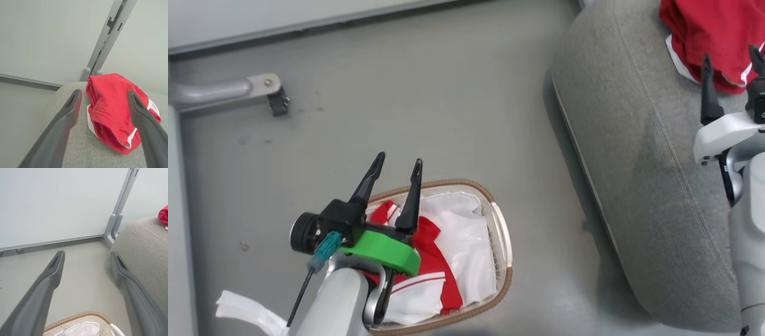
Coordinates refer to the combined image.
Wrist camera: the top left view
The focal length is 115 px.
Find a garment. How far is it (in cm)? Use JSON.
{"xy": [111, 107], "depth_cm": 17.9}
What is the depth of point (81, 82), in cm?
35.5
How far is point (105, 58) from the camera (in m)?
0.583
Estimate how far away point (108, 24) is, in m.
0.480
